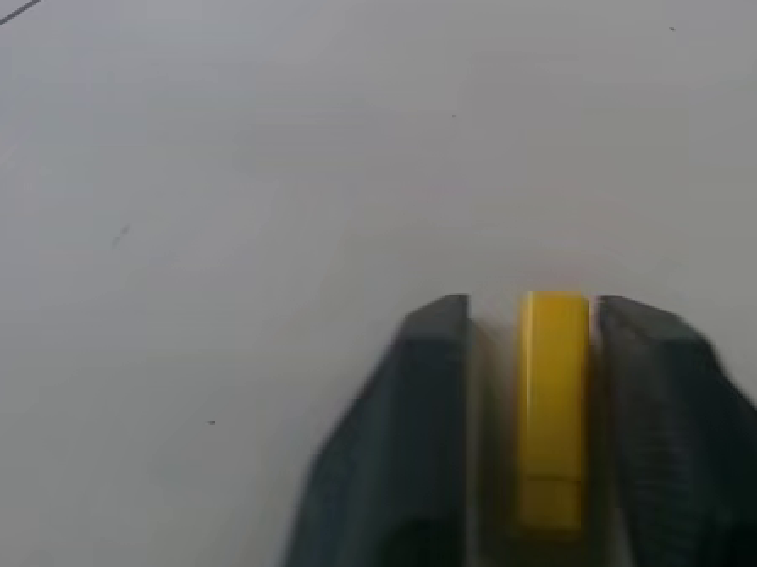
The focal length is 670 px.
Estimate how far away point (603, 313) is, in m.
0.096
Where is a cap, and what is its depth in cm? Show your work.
Position in the image: (552, 408)
Endpoints: (548, 537), (555, 291)
Apparent span = sqrt((555 - 548)^2 + (537 - 291)^2) = 246 px
Real span ≈ 3.3 cm
Depth = focal length * real span / apparent span = 670 * 3.3 / 246 = 9.0 cm
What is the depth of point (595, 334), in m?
0.100
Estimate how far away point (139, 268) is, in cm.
10.7
